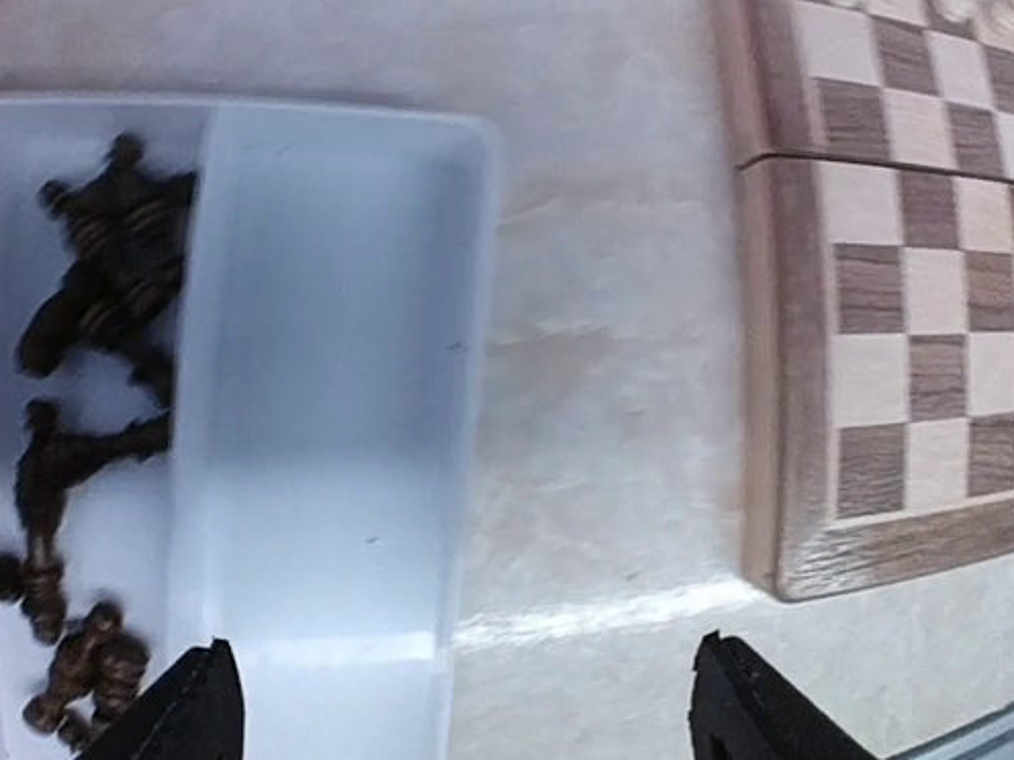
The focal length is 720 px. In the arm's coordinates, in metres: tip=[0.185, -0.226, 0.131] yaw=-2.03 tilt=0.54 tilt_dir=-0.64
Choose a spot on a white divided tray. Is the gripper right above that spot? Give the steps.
White divided tray: at (297, 524)
Spot straight below the gripper: (421, 519)
Error right in the picture: about -0.039 m
Error up in the picture: about 0.000 m
Picture right, in the arm's axes = (cos(yaw), sin(yaw)) = (cos(-2.03), sin(-2.03)) = (-0.443, -0.896)
Picture up, in the arm's axes = (-sin(yaw), cos(yaw)) = (0.896, -0.443)
Move = error right * picture right + error up * picture up = -0.039 * (-0.443, -0.896) + 0.000 * (0.896, -0.443) = (0.017, 0.035) m
New position = tip + move = (0.185, -0.226) + (0.017, 0.035) = (0.202, -0.191) m
Distance to move = sqrt(0.017^2 + 0.035^2) = 0.039 m
Lined up (within 0.02 m)? 0.039 >= 0.02, so no
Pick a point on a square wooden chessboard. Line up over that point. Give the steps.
Square wooden chessboard: at (925, 152)
Spot straight below the gripper: (421, 519)
Error right in the picture: about 0.179 m
Error up in the picture: about 0.116 m
Picture right, in the arm's axes = (cos(yaw), sin(yaw)) = (cos(-2.03), sin(-2.03)) = (-0.443, -0.896)
Picture up, in the arm's axes = (-sin(yaw), cos(yaw)) = (0.896, -0.443)
Move = error right * picture right + error up * picture up = 0.179 * (-0.443, -0.896) + 0.116 * (0.896, -0.443) = (0.025, -0.212) m
New position = tip + move = (0.185, -0.226) + (0.025, -0.212) = (0.210, -0.438) m
Distance to move = sqrt(0.025^2 + (-0.212)^2) = 0.213 m
Lined up before the move (within 0.02 m)? 0.213 >= 0.02, so no
